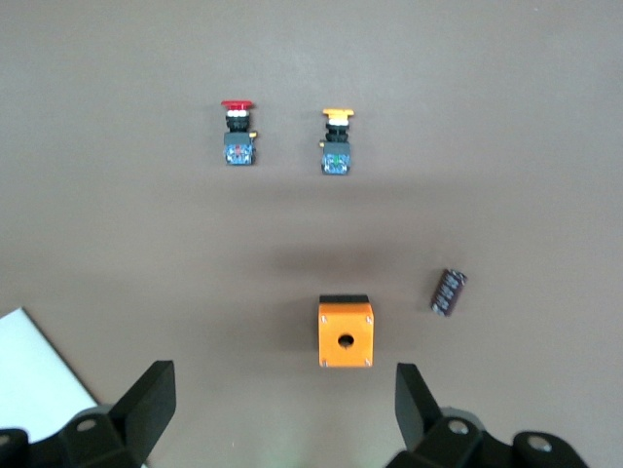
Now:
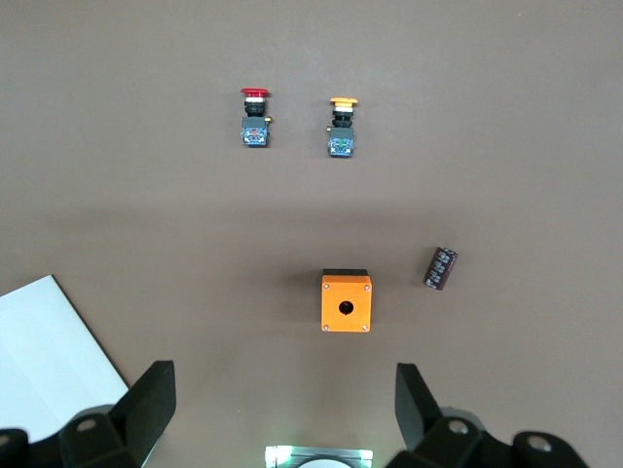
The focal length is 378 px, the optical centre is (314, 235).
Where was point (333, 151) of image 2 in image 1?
[327, 169]
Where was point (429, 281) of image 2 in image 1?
[436, 306]
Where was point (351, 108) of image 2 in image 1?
[347, 120]
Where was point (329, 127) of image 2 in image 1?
[322, 141]
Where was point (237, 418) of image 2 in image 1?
[231, 452]
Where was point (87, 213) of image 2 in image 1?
[57, 240]
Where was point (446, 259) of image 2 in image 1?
[454, 284]
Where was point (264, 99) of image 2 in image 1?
[248, 113]
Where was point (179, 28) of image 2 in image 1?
[149, 33]
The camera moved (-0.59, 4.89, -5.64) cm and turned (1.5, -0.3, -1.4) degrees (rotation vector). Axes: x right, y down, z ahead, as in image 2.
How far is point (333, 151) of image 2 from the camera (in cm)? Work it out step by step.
Match in image 1: (327, 169)
Lens distortion: small
Corrected for the turn = (327, 169) rotated by (-1.5, 0.3, 1.4) degrees = (330, 179)
Disparity in y = 179 − 151 = 28 px
Pixels from centre = 179 − 235 = -56 px
Depth = (focal length × move down − pixels from centre × move ahead) ÷ disparity = (378 × 4.89 − (-56) × (-5.64)) ÷ 28 = (1848.42 − 315.84) ÷ 28 = 1532.58 ÷ 28 = 54.7 cm
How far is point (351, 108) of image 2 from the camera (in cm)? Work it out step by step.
Match in image 1: (347, 120)
Lens distortion: small
Corrected for the turn = (347, 120) rotated by (-1.5, 0.3, 1.4) degrees = (351, 132)
Disparity in y = 132 − 108 = 24 px
Pixels from centre = 132 − 235 = -103 px
Depth = (focal length × move down − pixels from centre × move ahead) ÷ disparity = (378 × 4.89 − (-103) × (-5.64)) ÷ 24 = (1848.42 − 580.92) ÷ 24 = 1267.5 ÷ 24 = 52.8 cm
